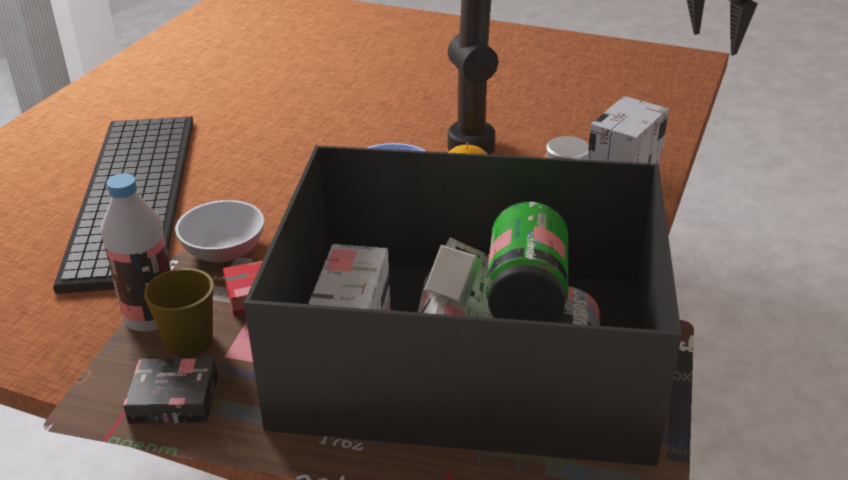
From where this photo was taken, how far away is the bowl located at <220, 230>?

That's 127.8 cm.

From where this photo was taken, how far away is the surface at <72, 345>?

That's 110.5 cm.

From where this photo was taken, how far away is the block located at <453, 275>?

That's 100.8 cm.

From where this photo was taken, how far away is the jar located at <528, 264>?

That's 96.3 cm.

From where this photo was taken, how far away is the box located at <171, 391>?

That's 100.0 cm.

